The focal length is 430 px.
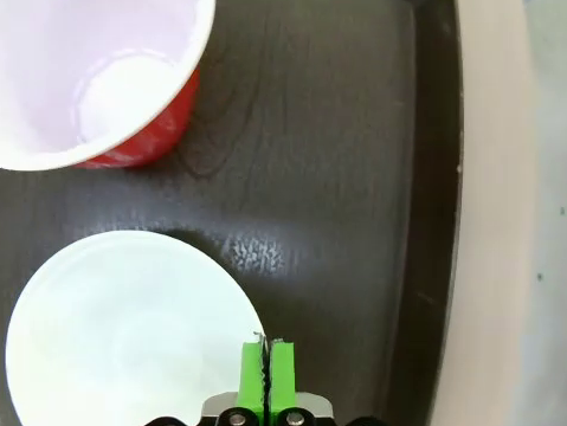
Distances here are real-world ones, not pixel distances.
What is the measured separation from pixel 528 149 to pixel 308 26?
15.8cm

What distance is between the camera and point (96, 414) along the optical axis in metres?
0.185

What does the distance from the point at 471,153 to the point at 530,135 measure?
0.167ft

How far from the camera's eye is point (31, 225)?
21.2 centimetres

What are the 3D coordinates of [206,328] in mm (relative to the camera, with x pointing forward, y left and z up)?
(192, 36, -53)

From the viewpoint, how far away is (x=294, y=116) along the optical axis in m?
0.230

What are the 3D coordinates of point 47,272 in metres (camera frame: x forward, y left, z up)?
(0.177, 0.109, -0.026)

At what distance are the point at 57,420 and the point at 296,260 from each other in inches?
5.92

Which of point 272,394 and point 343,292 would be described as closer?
point 272,394

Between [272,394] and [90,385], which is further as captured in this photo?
[90,385]

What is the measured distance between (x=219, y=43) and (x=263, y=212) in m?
0.099

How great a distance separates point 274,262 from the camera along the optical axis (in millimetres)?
226

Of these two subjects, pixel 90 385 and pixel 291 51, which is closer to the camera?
pixel 90 385

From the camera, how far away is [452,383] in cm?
23.5

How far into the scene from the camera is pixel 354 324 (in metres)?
0.230

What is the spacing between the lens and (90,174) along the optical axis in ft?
0.712

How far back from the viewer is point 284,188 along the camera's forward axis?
22.8 cm
